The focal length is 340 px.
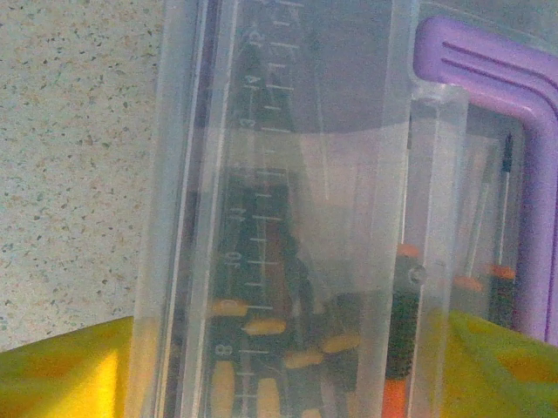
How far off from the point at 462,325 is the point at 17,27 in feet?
0.824

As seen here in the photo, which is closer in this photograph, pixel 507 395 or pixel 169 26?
pixel 507 395

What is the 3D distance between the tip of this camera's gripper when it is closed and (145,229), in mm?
127

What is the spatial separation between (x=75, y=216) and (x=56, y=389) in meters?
0.155

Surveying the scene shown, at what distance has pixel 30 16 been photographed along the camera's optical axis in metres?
0.187

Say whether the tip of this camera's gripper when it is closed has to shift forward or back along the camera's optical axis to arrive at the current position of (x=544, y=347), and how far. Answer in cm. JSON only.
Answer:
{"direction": "back", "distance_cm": 2.4}

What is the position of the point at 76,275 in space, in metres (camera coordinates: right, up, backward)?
(-0.114, -0.038, -0.189)

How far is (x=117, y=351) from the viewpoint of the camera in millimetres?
70

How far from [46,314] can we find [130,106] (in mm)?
126

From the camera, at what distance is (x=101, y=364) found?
65 millimetres

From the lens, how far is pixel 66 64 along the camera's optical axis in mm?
188

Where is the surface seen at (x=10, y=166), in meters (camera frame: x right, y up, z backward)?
(-0.148, 0.023, -0.186)

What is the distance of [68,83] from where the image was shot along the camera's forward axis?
7.42 inches

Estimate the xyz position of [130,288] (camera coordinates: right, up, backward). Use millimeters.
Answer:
(-84, -45, -191)

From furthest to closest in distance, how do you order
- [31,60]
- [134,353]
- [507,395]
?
1. [31,60]
2. [134,353]
3. [507,395]

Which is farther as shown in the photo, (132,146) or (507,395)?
(132,146)

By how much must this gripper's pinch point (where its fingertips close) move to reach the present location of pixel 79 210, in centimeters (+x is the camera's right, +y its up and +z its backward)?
(-11.3, 3.3, -9.6)

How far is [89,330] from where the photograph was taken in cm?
7.9

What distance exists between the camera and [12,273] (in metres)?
0.186

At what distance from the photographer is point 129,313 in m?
0.190

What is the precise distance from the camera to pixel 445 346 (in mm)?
73

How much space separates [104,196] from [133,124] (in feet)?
0.143

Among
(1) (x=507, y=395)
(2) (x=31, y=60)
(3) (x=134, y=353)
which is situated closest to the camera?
(1) (x=507, y=395)

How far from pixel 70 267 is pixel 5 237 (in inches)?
1.51

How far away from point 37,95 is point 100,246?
91mm

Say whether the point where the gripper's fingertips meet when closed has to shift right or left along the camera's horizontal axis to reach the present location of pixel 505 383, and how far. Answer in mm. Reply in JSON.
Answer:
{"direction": "right", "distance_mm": 38}
